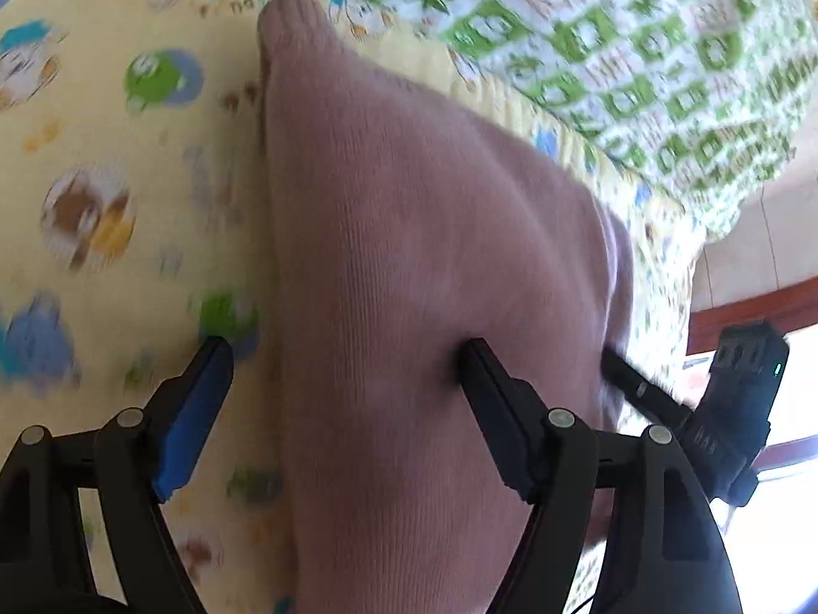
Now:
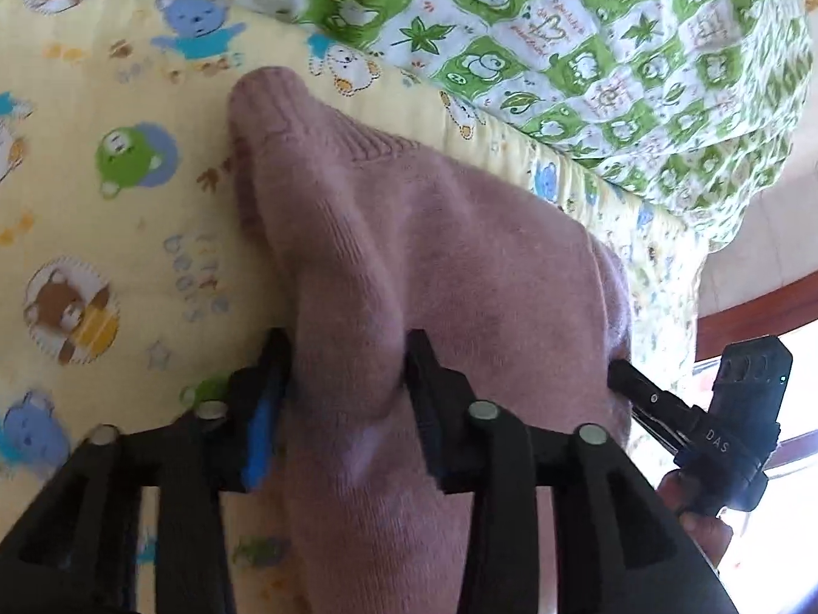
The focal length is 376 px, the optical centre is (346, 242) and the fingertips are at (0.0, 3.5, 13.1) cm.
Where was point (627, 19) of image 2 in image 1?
out of view
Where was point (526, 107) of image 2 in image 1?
[530, 71]
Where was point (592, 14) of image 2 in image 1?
out of view
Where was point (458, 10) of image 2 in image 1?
out of view
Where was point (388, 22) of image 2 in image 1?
out of view
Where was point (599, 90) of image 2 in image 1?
[601, 60]
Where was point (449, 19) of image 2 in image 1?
out of view
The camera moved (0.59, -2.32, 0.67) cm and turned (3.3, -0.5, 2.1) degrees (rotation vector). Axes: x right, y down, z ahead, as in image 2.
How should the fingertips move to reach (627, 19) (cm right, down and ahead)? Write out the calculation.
Same point in image 1: out of view, so can't triangulate
Depth ≈ 15.7 cm
Right of the camera ≈ 18.1 cm
Down from the camera ≈ -14.4 cm
Offset = (right, down, depth) − fingertips = (18.1, -14.4, 15.7) − (0.0, 3.5, 13.1) = (18.1, -17.9, 2.6) cm
Is that point where the fingertips would close? no
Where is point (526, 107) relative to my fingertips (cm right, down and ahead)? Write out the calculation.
Same point in image 1: (530, 71)
Lens distortion: too large to triangulate
Depth ≈ 24.0 cm
Right of the camera ≈ 13.3 cm
Down from the camera ≈ -10.0 cm
Offset = (right, down, depth) − fingertips = (13.3, -10.0, 24.0) − (0.0, 3.5, 13.1) = (13.3, -13.5, 10.9) cm
Is that point where the fingertips would close? no
